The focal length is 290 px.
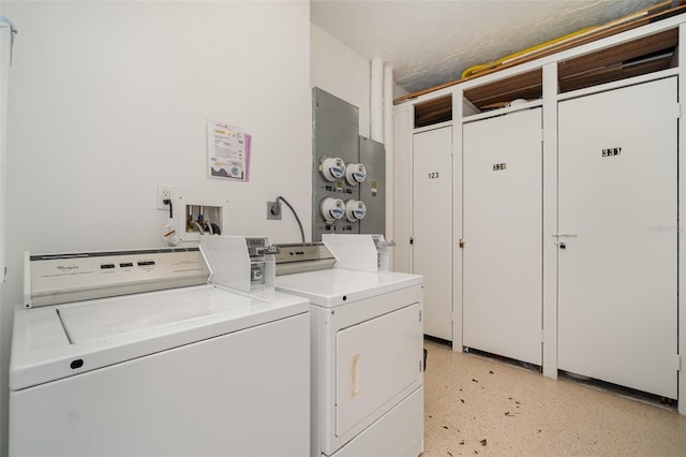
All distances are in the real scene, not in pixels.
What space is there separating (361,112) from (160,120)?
2065 mm

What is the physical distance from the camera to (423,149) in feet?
10.2

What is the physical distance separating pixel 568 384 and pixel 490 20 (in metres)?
2.95

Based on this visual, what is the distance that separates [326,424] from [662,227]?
2498mm

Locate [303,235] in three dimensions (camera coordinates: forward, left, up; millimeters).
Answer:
(2137, 285, -51)

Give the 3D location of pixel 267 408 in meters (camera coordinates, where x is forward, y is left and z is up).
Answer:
(0.89, 0.23, -0.55)

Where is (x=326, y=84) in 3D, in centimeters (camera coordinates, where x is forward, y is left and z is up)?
(266, 15, 131)

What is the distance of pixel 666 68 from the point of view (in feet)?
7.63

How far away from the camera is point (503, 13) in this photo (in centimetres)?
230

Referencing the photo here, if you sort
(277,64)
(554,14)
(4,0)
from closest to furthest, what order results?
(4,0) → (277,64) → (554,14)

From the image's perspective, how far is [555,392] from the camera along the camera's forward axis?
216cm

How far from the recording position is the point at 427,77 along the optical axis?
3369 millimetres

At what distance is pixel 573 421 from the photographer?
184cm

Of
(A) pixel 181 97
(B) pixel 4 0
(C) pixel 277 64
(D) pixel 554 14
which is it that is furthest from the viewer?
(D) pixel 554 14

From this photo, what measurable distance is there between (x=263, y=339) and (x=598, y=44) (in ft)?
9.84

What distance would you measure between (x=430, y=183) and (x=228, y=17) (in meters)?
2.22

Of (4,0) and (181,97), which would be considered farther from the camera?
(181,97)

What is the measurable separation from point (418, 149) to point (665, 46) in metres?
1.90

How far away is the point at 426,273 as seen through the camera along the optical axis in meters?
3.10

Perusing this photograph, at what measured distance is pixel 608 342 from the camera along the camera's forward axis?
216 centimetres

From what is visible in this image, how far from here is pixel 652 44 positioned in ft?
6.91

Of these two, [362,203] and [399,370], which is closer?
[399,370]

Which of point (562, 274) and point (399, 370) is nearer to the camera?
point (399, 370)
